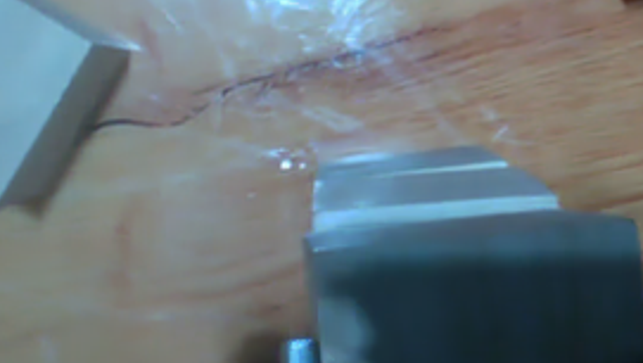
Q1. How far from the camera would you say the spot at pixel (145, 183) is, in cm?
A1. 38.0 centimeters

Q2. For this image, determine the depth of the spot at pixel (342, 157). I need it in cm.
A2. 37.9 centimeters

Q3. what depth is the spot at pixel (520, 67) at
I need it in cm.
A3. 37.6 centimeters

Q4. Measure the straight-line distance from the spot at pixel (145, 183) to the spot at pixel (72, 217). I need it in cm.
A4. 2.9 centimeters

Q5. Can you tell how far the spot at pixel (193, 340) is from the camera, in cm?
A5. 38.7 centimeters

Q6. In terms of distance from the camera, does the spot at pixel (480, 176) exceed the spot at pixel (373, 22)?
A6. no

